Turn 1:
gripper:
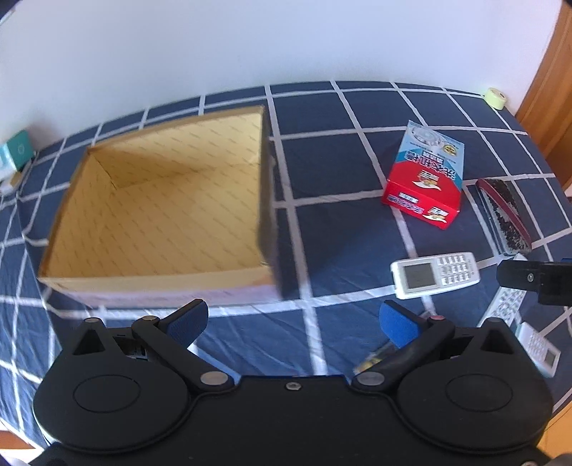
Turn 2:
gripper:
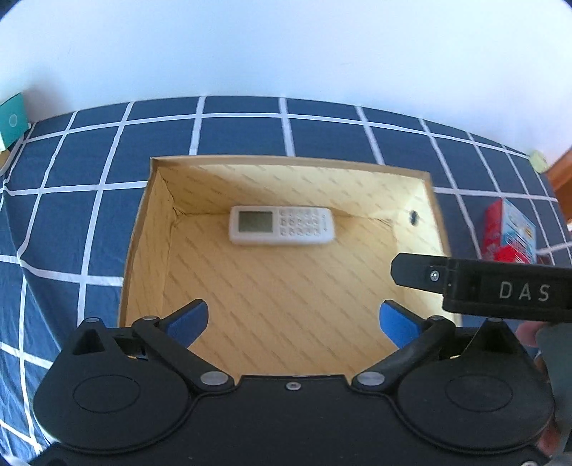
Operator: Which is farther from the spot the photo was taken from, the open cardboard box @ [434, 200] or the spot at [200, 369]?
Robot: the open cardboard box @ [434, 200]
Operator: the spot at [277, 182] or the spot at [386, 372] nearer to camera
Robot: the spot at [386, 372]
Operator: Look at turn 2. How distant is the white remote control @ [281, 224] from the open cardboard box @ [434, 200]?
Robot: 0.185 m
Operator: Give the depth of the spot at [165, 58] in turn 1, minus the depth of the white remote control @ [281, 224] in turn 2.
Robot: 0.122 m
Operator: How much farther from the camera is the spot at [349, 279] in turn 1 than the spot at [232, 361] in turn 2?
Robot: 0.057 m
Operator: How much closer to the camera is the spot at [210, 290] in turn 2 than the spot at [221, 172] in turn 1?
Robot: 0.113 m
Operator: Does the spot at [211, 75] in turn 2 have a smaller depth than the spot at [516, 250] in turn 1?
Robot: nope
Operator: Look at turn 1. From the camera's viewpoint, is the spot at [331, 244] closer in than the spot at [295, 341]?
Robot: nope
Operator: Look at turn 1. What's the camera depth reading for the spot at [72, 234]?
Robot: 0.302 m
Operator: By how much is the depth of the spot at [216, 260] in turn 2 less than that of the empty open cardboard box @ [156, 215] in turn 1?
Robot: 0.063 m
